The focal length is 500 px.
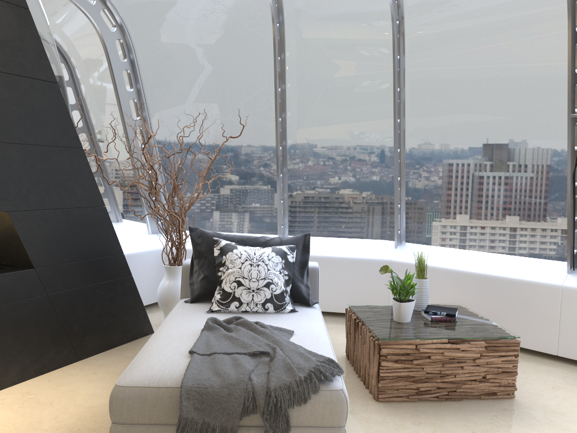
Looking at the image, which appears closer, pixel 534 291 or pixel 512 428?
pixel 512 428

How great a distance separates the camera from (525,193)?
175 inches

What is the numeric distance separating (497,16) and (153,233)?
404cm

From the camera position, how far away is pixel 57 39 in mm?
4469

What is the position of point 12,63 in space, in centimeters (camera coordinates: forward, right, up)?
(317, -175, 97)

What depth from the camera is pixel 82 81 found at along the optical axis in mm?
4734

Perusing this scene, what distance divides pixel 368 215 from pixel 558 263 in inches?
73.7

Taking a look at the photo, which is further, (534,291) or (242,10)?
(242,10)

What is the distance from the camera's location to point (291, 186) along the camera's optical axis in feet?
17.9

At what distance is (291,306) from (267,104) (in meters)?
2.40

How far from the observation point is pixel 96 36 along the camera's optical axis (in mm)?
4836

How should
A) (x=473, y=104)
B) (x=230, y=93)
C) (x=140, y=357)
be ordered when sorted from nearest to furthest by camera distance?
(x=140, y=357) < (x=473, y=104) < (x=230, y=93)

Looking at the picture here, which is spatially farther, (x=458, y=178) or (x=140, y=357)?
(x=458, y=178)

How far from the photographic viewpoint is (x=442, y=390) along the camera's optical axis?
3.25 meters

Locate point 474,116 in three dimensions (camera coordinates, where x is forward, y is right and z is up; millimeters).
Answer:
(4519, 1684, 899)

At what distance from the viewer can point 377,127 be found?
5074 mm

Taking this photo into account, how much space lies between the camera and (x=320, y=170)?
5.34m

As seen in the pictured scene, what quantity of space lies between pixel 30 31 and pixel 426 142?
349 cm

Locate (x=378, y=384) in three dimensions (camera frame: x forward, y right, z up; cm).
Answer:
(321, 58, -108)

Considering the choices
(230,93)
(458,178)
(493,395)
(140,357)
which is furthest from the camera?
(230,93)

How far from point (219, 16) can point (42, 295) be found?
303 cm

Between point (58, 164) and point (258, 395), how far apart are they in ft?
7.31

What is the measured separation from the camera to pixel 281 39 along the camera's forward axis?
4.88m
